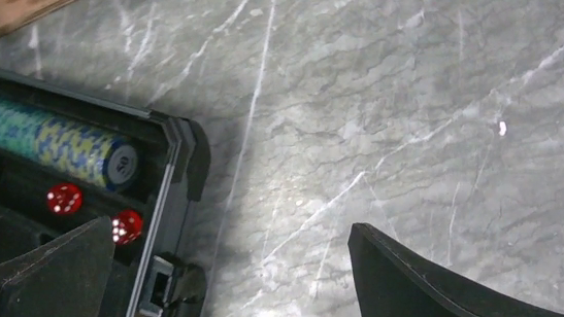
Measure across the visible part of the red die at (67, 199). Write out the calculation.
Real size ≈ 2.5 cm
Endpoints: (46, 199), (81, 199)
Size in the image = 81 − 46 = 35 px
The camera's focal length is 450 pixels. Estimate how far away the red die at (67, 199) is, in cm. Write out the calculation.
Distance from the camera = focal length × real size ÷ size in the image = 450 × 2.5 ÷ 35 = 32.1 cm
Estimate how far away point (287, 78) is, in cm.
30.6
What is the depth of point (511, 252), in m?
0.256
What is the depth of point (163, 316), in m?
0.279
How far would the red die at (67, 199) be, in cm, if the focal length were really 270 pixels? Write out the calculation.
Distance from the camera = focal length × real size ÷ size in the image = 270 × 2.5 ÷ 35 = 19.3 cm
